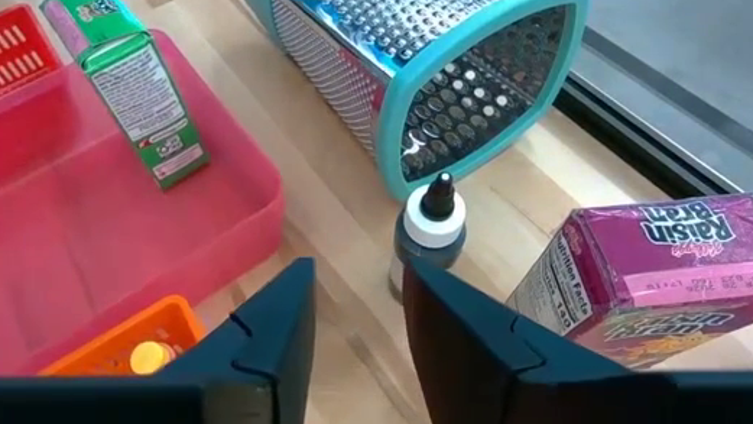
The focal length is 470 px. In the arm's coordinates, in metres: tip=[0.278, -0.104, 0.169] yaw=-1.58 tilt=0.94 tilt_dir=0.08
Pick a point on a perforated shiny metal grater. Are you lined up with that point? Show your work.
Perforated shiny metal grater: pixel (421, 51)
Going straight down, the gripper lands at: (379, 411)
Gap right in the picture ≈ 0.031 m
Gap up in the picture ≈ 0.148 m
Picture right, in the arm's axes = (cos(yaw), sin(yaw)) = (cos(-1.58), sin(-1.58)) = (-0.009, -1.000)
Picture up, in the arm's axes = (-sin(yaw), cos(yaw)) = (1.000, -0.009)
Move = gap right · picture right + gap up · picture up = 0.031 · (-0.009, -1.000) + 0.148 · (1.000, -0.009) = (0.148, -0.032) m
Goal = tip + move = (0.278, -0.104) + (0.148, -0.032) = (0.426, -0.136) m
Distance to move = √(0.148² + (-0.032)²) = 0.151 m
Lined up (within 0.02 m)? 0.151 ≥ 0.02, so no
